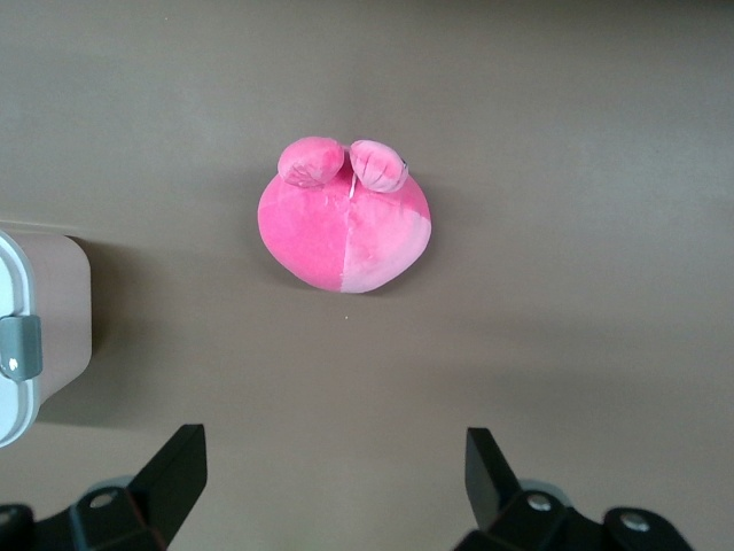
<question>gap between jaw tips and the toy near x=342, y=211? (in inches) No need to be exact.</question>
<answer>11 inches</answer>
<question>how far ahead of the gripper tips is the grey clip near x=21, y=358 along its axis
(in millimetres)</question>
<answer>268 millimetres</answer>
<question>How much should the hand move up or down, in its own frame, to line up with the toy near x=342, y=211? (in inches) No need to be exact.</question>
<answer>Up: 4 inches</answer>
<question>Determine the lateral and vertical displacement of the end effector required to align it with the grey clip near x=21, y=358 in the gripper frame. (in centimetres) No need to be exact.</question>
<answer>Left: 33 centimetres; down: 5 centimetres</answer>
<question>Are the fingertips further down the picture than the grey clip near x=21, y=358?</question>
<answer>Yes</answer>
